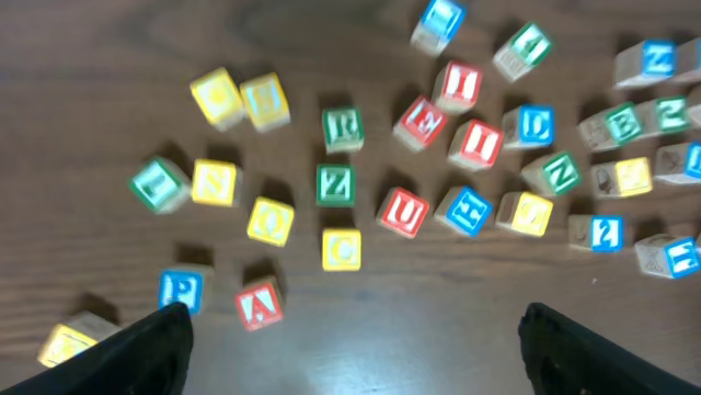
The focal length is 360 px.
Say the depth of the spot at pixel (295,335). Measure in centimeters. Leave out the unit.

30.0

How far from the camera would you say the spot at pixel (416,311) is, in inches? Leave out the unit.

12.3

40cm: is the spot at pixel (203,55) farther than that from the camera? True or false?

false

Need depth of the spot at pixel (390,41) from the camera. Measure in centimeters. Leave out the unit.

31.4

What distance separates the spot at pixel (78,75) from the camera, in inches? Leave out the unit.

11.2

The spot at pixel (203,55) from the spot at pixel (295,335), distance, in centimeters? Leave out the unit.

24.7

